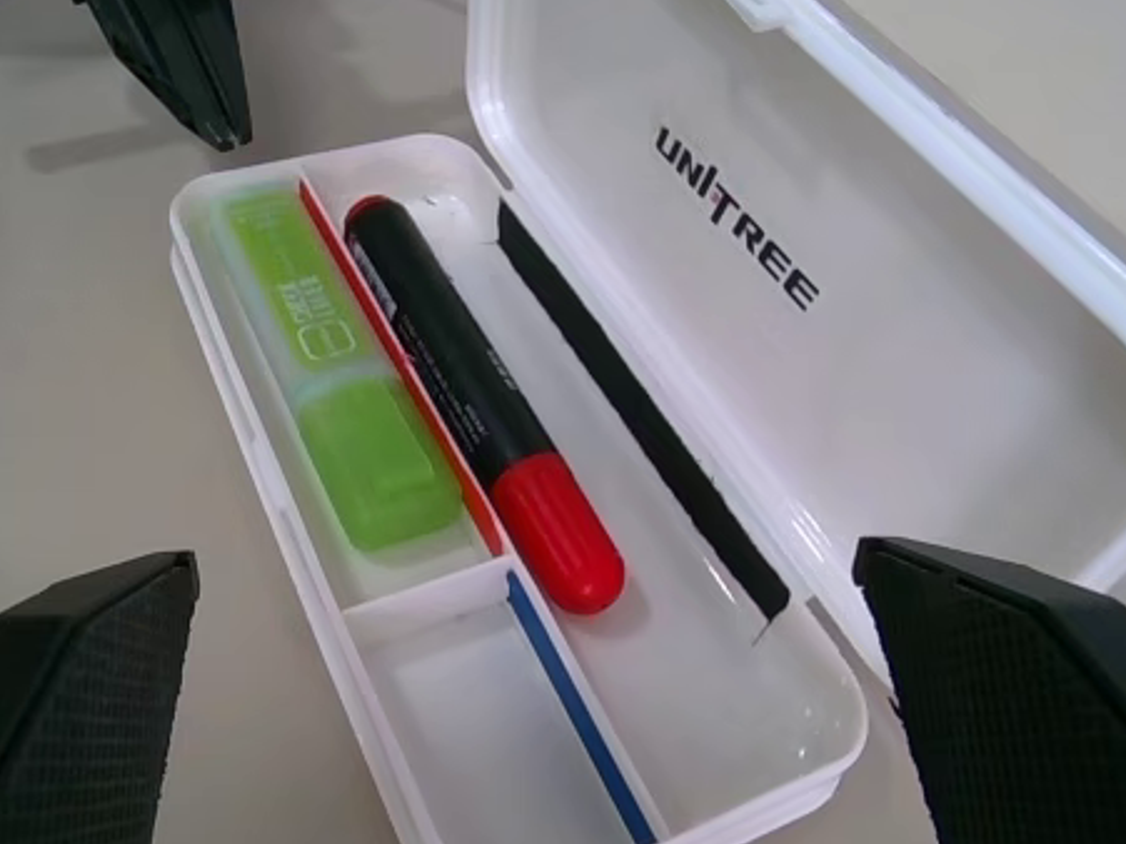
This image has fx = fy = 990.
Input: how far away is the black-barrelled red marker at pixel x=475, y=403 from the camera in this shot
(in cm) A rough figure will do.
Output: The depth is 23 centimeters.
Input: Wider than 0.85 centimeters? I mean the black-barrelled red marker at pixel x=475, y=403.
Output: Yes.
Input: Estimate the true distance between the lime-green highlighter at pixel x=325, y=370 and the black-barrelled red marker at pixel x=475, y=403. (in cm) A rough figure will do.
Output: My estimate is 4 centimeters.
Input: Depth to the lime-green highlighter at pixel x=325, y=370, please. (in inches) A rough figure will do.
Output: It's 9 inches away.
